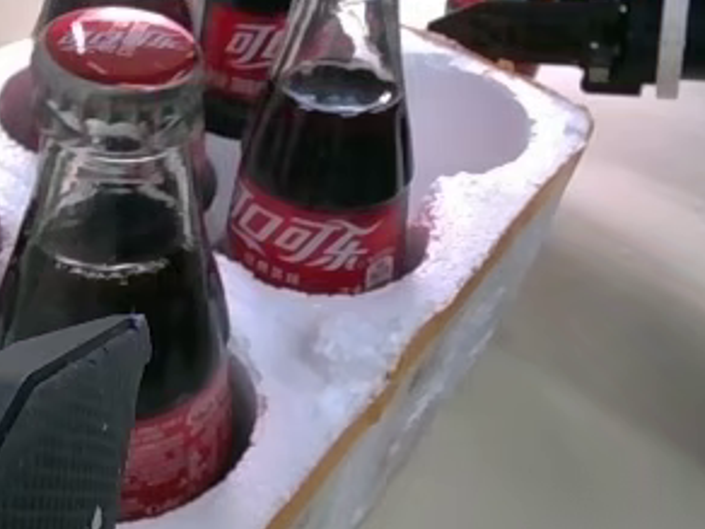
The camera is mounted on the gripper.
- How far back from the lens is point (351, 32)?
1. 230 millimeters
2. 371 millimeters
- 1
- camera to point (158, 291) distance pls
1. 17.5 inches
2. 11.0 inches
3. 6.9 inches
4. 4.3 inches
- 3
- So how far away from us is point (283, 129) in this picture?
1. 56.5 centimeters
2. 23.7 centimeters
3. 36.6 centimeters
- 2
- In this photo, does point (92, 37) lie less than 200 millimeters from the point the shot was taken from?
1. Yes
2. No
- 1
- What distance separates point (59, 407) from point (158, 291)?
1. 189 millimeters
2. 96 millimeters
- 2
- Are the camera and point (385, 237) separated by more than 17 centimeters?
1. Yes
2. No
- 1
